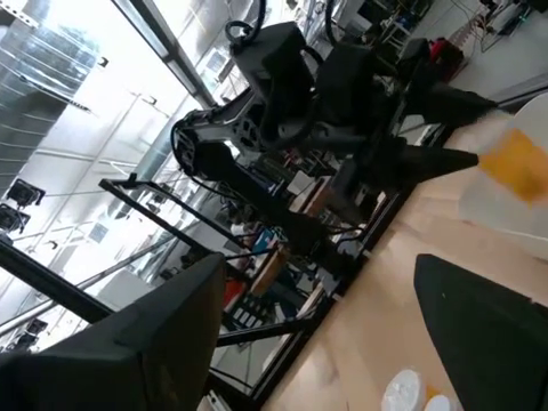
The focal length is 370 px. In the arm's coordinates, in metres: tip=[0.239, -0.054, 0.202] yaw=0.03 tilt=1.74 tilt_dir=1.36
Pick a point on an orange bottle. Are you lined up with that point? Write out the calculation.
Orange bottle: pixel (521, 166)
Where the gripper would land if lowered vertically: below the picture
Error right in the picture ~ 0.134 m
Error up in the picture ~ 0.205 m
Picture right, in the arm's axes = (cos(yaw), sin(yaw)) = (cos(0.03), sin(0.03)) = (1.000, 0.030)
Picture up, in the arm's axes = (-sin(yaw), cos(yaw)) = (-0.030, 1.000)
Move = error right * picture right + error up * picture up = 0.134 * (1.000, 0.030) + 0.205 * (-0.030, 1.000) = (0.128, 0.209) m
New position = tip + move = (0.239, -0.054) + (0.128, 0.209) = (0.367, 0.155) m
Length of the move = sqrt(0.128**2 + 0.209**2) = 0.245 m
Lined up (within 0.02 m)? 0.245 >= 0.02, so no
